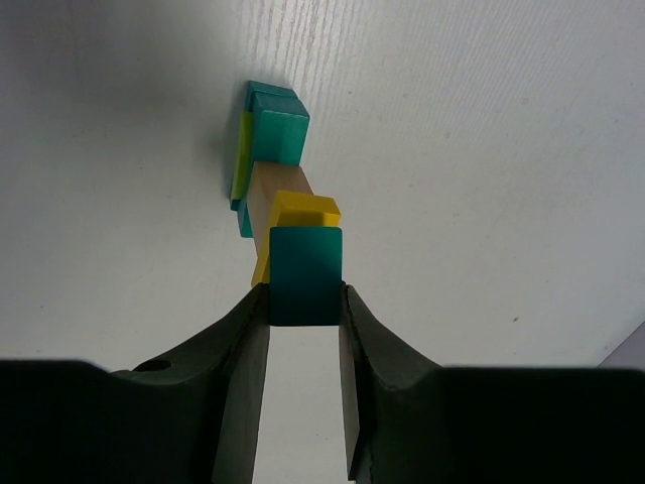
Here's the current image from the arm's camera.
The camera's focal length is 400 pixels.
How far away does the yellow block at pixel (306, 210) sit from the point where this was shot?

about 15.1 cm

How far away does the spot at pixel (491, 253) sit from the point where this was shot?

about 34.3 cm

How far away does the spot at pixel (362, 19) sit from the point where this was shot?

about 20.2 cm

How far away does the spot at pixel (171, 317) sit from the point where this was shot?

about 30.1 cm

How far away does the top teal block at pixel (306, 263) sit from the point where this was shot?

about 14.5 cm

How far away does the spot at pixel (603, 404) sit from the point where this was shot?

about 3.2 cm

